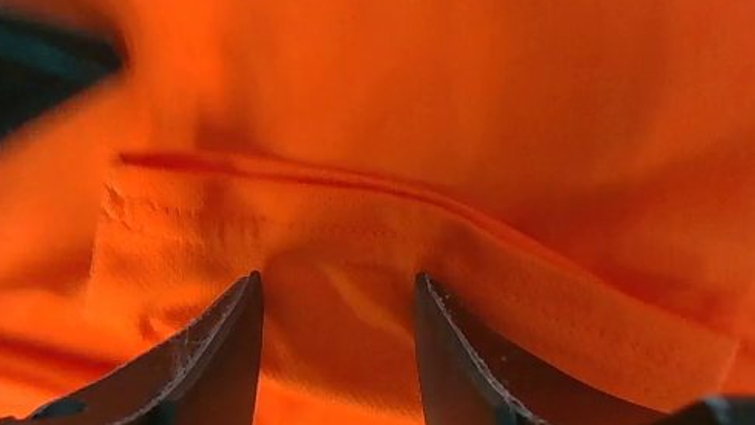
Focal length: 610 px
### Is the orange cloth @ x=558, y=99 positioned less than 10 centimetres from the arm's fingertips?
yes

